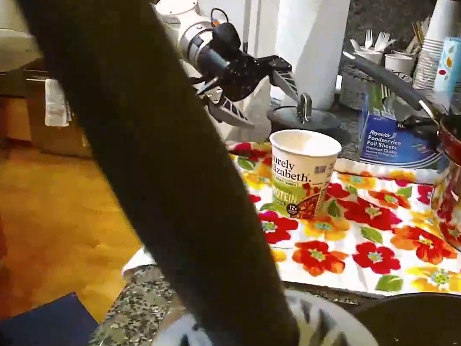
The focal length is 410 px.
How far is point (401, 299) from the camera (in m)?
0.22
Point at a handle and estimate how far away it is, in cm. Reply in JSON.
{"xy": [381, 74], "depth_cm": 58.9}
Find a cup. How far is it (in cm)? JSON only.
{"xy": [305, 156], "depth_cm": 48.8}
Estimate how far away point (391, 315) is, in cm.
22.0
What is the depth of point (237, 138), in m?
0.75
